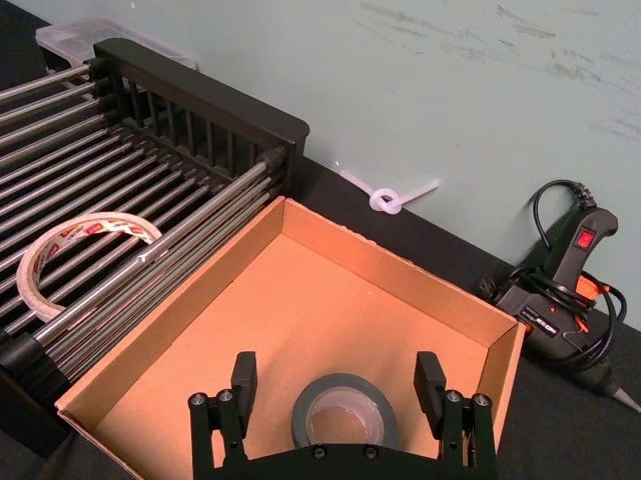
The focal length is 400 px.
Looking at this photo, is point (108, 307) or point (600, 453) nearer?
point (108, 307)

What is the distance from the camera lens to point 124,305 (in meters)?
0.217

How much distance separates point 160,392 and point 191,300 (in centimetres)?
5.8

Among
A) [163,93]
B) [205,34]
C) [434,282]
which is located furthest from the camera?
[205,34]

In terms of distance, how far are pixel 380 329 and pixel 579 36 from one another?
226 mm

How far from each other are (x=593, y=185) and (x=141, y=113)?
0.385 m

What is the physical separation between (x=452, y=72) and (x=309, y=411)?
0.252 meters

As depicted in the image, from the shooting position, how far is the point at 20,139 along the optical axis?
316 millimetres

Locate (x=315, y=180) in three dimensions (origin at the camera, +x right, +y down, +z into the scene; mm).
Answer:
(-7, -65, 395)

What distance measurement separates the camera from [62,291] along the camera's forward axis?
0.260 metres

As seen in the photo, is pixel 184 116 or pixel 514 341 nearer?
pixel 514 341

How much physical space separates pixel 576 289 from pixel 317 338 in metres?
0.181

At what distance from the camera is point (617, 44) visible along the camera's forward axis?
0.229 m

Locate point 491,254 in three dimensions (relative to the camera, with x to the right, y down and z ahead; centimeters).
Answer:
(15.3, 0.8, 35.7)

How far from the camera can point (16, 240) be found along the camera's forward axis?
28.2cm

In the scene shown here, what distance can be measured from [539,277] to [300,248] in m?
0.180

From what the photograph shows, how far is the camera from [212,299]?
283 millimetres

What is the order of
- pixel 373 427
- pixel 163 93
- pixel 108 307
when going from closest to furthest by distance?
pixel 108 307 < pixel 373 427 < pixel 163 93

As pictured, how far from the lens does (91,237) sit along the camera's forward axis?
30.1cm

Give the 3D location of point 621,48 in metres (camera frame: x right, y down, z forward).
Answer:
(0.175, -0.116, 0.229)

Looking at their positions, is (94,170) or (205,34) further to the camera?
(205,34)

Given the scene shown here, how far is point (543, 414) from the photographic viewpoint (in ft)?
0.868

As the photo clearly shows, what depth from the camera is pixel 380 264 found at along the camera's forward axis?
11.78 inches
